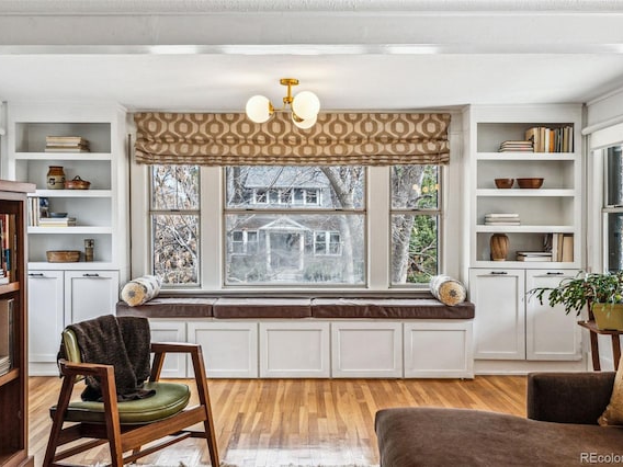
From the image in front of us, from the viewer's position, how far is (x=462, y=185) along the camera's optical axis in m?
5.48

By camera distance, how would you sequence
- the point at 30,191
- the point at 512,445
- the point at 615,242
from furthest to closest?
the point at 615,242
the point at 30,191
the point at 512,445

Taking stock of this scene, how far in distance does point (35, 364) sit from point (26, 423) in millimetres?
2731

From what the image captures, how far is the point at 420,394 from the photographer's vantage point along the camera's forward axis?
15.3ft

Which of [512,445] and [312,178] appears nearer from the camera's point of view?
[512,445]

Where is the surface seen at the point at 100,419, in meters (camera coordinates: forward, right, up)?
(2.71, -0.98, -0.86)

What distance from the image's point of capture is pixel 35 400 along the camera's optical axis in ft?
14.5

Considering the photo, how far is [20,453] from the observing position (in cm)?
263

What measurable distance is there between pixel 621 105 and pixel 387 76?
1885 millimetres

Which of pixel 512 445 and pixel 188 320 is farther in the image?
pixel 188 320

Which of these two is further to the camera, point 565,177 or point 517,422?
point 565,177

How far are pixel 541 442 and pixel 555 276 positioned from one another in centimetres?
322

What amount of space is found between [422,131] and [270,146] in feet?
4.67

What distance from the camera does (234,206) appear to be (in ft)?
18.5

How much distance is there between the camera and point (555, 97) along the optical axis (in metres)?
4.93

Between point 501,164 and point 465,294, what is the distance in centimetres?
131

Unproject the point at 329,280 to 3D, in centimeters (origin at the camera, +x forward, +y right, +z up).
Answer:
(568, 17, -45)

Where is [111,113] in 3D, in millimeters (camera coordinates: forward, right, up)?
(5140, -1766, 1060)

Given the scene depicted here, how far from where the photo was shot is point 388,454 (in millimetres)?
2258

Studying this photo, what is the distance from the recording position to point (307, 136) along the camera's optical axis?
5.47 meters

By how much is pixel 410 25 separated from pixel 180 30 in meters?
1.05

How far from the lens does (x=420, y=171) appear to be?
5.65 meters

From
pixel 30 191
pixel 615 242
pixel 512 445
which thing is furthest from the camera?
pixel 615 242
